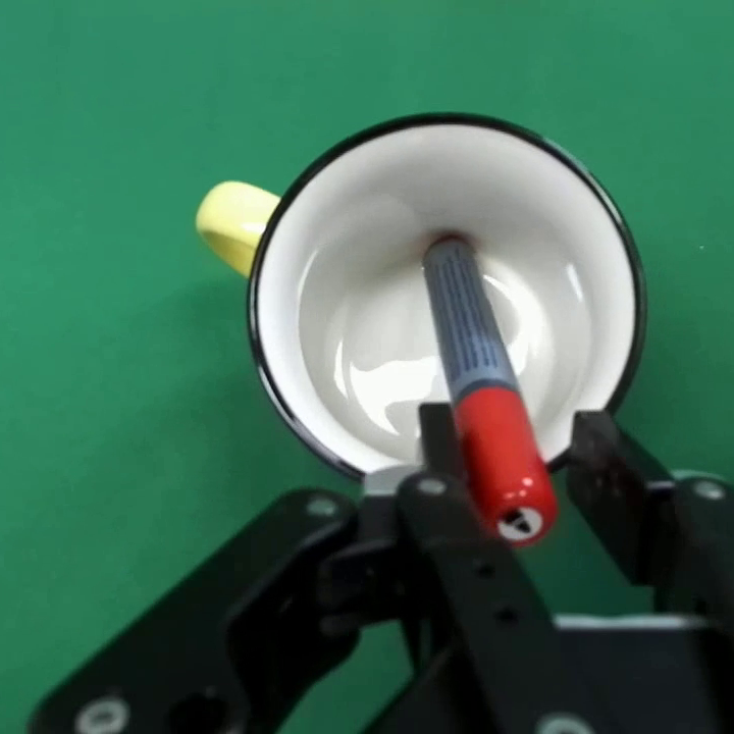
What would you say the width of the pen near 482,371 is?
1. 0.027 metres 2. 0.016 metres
2

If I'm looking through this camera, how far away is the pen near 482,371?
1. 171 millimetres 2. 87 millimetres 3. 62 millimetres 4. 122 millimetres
1

